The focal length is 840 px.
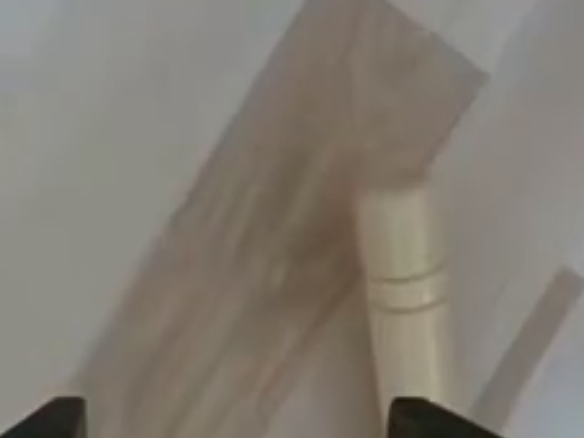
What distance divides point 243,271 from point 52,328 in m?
0.056

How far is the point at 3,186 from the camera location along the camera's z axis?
8.43 inches

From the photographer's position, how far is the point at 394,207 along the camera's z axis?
0.237m

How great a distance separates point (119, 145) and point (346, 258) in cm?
7.5

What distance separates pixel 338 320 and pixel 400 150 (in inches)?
2.08

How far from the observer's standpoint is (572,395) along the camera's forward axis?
284 millimetres

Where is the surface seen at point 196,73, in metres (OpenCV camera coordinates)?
(-0.027, -0.039, 0.231)

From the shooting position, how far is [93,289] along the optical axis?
225 mm

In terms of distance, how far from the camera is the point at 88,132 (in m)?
0.221

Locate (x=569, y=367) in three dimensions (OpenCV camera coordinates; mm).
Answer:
(89, 49, 282)

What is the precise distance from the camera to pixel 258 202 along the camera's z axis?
240mm

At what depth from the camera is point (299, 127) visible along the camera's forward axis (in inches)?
9.56

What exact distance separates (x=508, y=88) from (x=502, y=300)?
0.064m

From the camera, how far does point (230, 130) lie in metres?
0.235

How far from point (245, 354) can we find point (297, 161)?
0.057 metres

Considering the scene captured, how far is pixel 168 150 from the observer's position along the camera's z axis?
0.753 ft

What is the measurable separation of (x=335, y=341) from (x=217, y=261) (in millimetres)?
44

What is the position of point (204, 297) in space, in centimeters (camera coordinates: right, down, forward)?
(-2.5, 2.3, 23.6)
